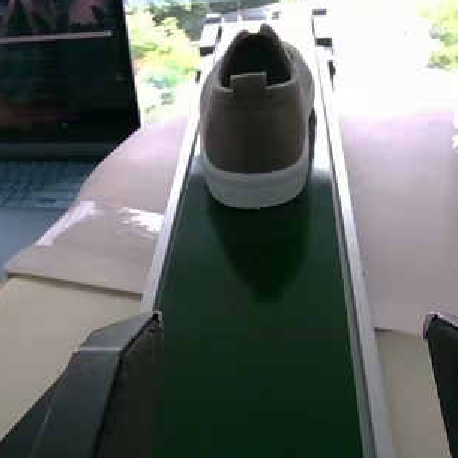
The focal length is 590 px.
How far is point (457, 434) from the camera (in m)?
0.092
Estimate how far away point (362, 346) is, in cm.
21.9
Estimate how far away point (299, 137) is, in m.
0.301
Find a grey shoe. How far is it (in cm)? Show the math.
Location: (259, 89)
Edges: (256, 33), (256, 207)
Span in the image = 207 - 33 = 174 px
True span ~ 8.8 cm
Depth = focal length * true span / span in the image = 590 * 8.8 / 174 = 29.8 cm
